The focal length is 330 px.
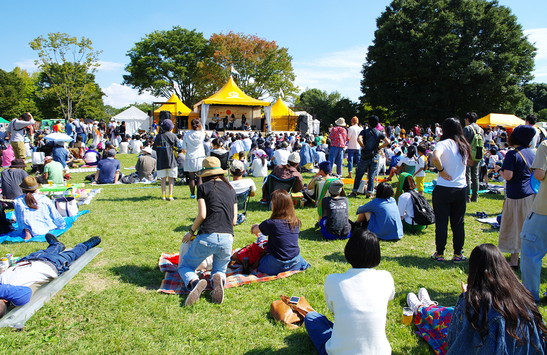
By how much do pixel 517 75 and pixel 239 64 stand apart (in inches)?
1062

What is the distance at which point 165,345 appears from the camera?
107 inches

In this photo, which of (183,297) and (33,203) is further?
(33,203)

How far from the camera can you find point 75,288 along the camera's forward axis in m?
3.58

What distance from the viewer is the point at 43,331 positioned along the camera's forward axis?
2.90 metres

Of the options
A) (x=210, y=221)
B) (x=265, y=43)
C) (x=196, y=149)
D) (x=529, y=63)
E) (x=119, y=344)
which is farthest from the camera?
(x=265, y=43)

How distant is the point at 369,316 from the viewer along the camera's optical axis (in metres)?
2.09

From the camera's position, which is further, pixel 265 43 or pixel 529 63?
pixel 265 43

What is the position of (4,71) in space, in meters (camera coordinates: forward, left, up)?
(46.47, 38.12, 15.01)

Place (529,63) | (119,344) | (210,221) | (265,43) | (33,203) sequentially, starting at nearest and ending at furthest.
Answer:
(119,344)
(210,221)
(33,203)
(529,63)
(265,43)

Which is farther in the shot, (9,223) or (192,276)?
(9,223)

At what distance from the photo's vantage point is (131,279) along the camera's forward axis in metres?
3.83

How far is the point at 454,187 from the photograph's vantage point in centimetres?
390

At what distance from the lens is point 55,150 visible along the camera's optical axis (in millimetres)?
10320

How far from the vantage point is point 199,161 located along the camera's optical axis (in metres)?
7.41

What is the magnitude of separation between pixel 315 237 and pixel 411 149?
415 centimetres

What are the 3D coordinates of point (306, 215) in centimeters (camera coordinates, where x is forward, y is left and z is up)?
(642, -65, -74)

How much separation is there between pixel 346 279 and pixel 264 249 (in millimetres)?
2100

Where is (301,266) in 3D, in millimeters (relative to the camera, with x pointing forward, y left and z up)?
(4051, -346, -1094)

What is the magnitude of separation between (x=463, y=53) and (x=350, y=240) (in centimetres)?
3329

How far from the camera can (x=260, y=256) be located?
4.14m

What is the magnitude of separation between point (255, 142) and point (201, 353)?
38.6 feet

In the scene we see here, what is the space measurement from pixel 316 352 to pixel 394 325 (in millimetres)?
801
